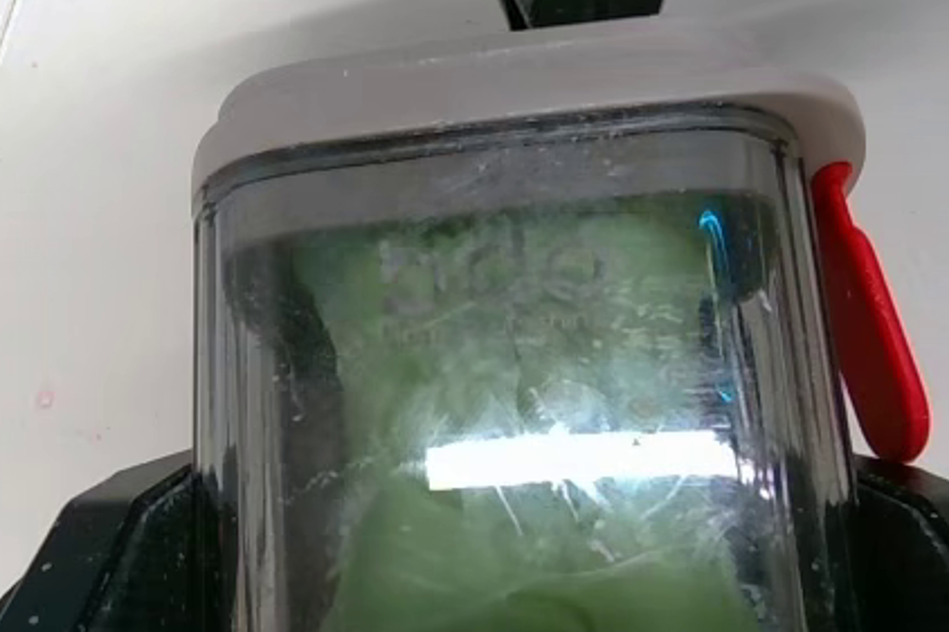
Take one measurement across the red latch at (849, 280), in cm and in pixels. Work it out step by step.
True size ≈ 3.0 cm
Opposite edges: (815, 176), (910, 462)
Apparent size = √((910 - 815)² + (462 - 176)²) = 301 px
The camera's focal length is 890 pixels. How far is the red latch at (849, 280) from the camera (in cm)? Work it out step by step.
Distance = focal length × true size / apparent size = 890 × 3.0 / 301 = 8.9 cm
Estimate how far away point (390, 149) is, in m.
0.084
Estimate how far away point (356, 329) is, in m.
0.082
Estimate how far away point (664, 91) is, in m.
0.082
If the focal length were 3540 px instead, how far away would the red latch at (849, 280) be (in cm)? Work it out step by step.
Distance = focal length × true size / apparent size = 3540 × 3.0 / 301 = 35.3 cm
